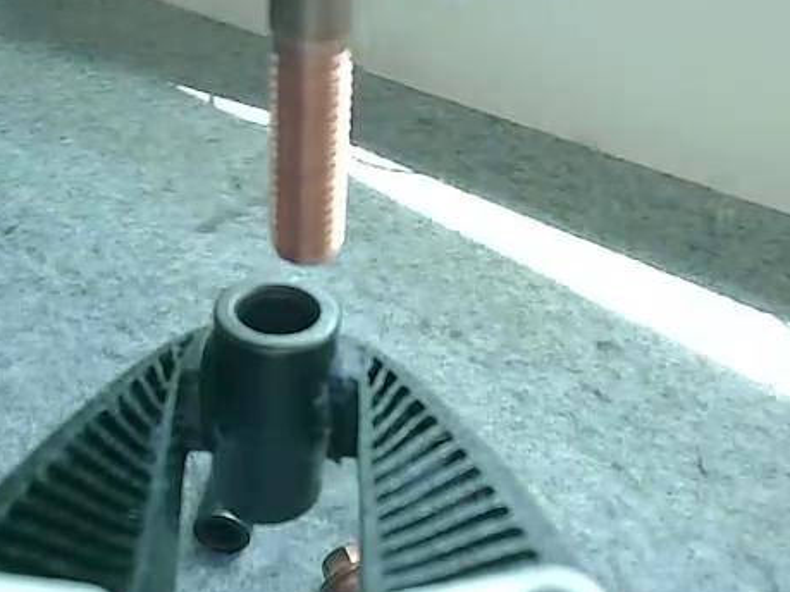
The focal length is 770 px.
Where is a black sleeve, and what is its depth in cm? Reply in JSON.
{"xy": [274, 384], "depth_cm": 10.9}
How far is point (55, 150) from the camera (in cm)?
44.3
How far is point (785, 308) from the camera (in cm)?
35.4
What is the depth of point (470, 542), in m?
0.08
